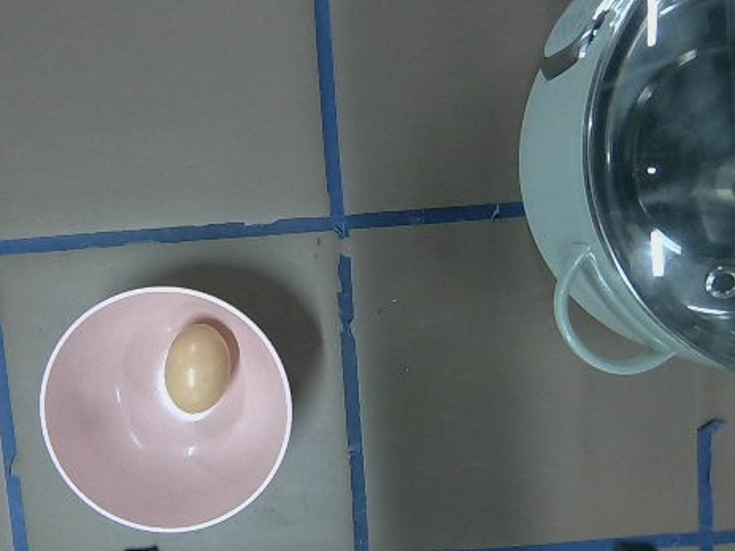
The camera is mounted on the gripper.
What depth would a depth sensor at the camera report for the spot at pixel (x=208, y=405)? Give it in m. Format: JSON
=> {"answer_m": 0.461}
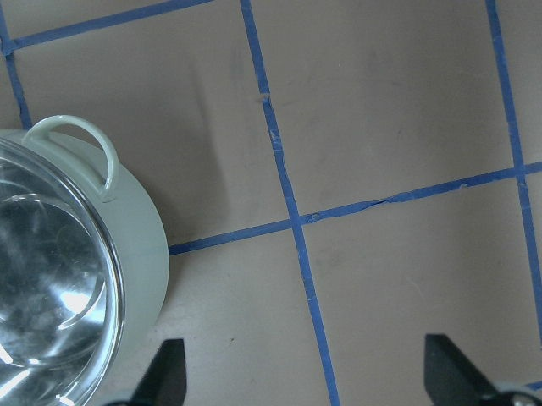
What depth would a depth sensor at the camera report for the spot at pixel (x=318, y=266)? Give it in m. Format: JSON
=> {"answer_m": 0.408}
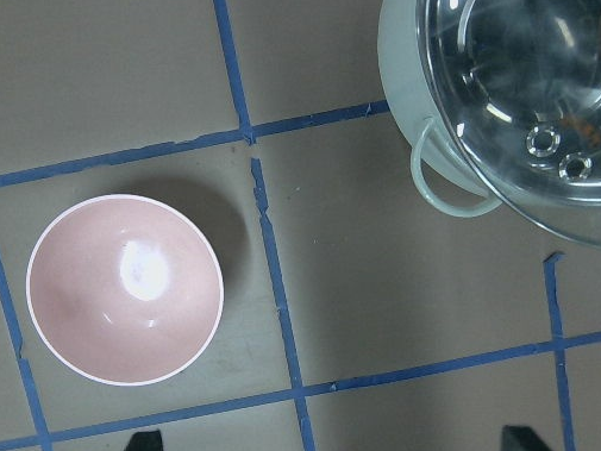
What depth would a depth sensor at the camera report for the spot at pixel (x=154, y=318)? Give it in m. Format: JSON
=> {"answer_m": 0.473}
